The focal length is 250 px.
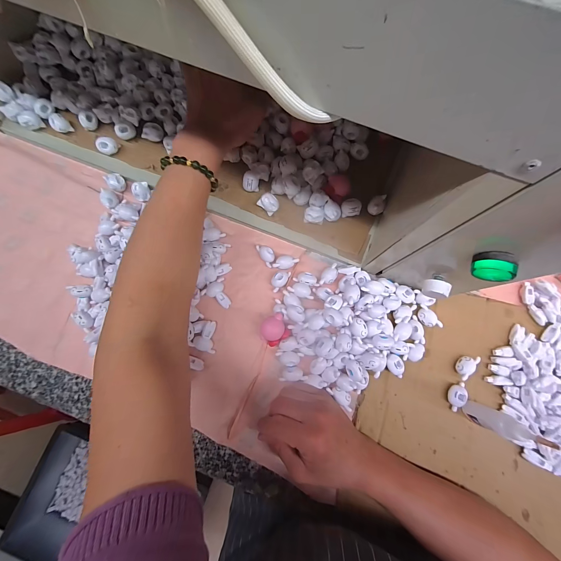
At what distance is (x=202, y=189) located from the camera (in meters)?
0.25

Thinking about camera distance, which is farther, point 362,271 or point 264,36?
point 362,271

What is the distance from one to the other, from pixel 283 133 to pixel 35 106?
1.163 feet

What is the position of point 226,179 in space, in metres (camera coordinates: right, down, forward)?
(-0.075, -0.139, 0.350)

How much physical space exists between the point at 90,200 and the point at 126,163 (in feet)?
0.24

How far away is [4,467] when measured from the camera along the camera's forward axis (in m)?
0.95

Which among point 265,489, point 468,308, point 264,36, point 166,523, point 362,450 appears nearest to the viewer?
point 264,36

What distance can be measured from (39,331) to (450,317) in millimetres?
512

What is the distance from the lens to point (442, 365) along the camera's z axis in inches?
12.43

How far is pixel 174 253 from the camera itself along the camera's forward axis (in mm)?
232

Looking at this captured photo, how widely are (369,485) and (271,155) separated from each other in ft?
1.30

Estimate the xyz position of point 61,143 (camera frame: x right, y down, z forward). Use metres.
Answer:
(-0.316, -0.197, 0.366)

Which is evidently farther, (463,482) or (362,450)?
(463,482)

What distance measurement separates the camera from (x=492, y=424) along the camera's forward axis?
26.8 centimetres

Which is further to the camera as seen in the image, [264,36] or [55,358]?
[55,358]

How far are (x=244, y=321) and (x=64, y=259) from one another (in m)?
0.26

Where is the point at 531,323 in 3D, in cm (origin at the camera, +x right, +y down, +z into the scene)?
(32.2, 5.6, 32.6)

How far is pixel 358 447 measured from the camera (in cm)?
26.2

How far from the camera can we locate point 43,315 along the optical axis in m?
0.32

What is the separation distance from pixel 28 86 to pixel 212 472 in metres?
0.58

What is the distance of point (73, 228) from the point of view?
356 millimetres

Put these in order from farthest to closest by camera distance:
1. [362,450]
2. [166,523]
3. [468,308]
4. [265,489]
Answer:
[468,308] > [265,489] > [362,450] > [166,523]

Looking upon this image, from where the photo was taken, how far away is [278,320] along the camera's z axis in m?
0.31
